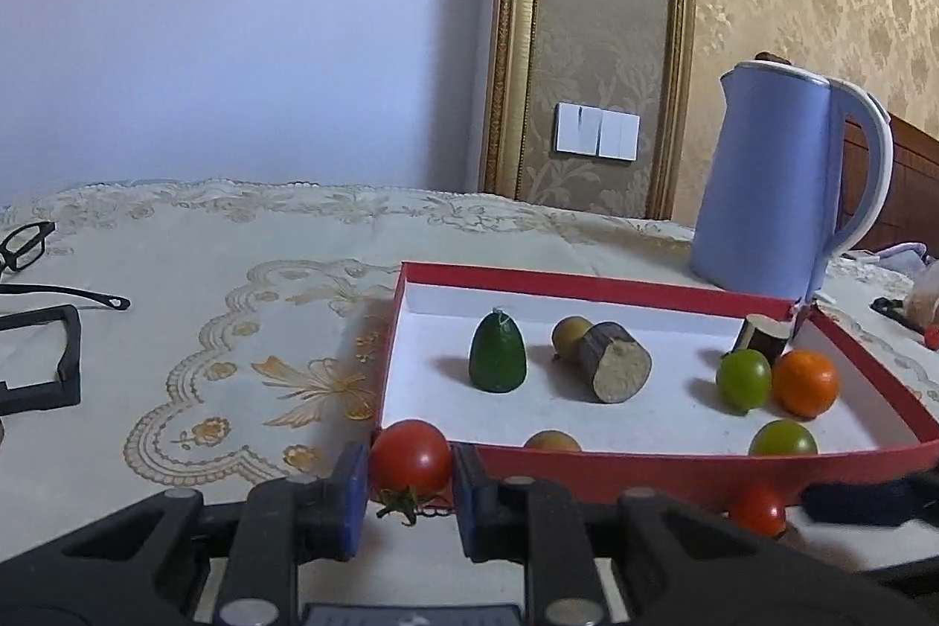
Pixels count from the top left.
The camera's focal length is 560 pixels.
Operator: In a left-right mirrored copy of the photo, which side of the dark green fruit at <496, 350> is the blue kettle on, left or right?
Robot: left
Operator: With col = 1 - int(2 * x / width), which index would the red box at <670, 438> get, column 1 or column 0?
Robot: column 0
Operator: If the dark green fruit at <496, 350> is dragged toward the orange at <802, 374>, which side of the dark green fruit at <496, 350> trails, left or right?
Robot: left
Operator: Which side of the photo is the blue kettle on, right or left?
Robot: right
